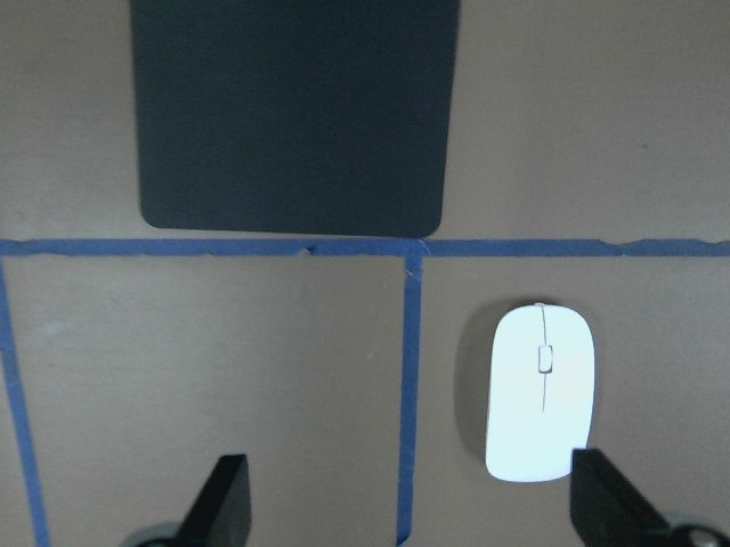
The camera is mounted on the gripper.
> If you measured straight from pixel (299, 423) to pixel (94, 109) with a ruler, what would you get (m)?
0.210 m
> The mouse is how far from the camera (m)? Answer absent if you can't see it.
0.296 m
